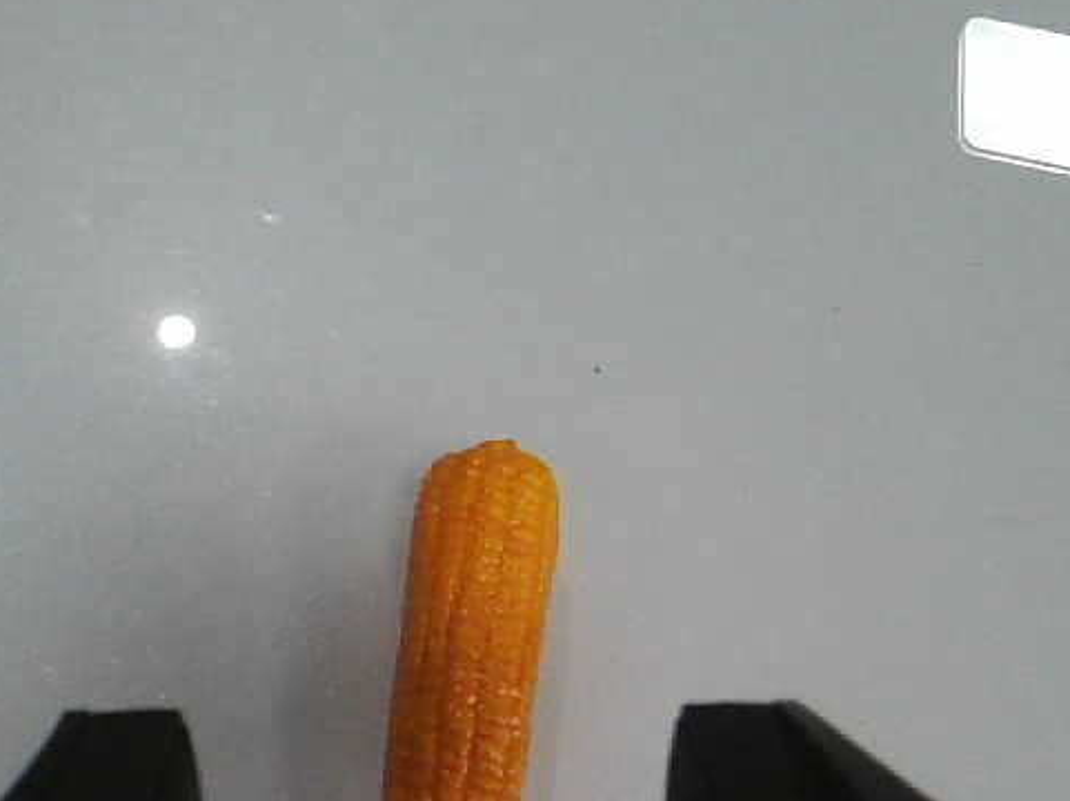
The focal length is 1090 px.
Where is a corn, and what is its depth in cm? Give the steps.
Position in the image: (486, 521)
Endpoints: (396, 674), (533, 693)
Apparent size = √((533 − 396)² + (693 − 674)²) = 138 px
True size ≈ 3.8 cm
Distance from the camera = focal length × true size ÷ apparent size = 1090 × 3.8 ÷ 138 = 30.0 cm
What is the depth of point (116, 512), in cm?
35.1
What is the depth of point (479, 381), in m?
0.380
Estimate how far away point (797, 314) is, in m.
0.400
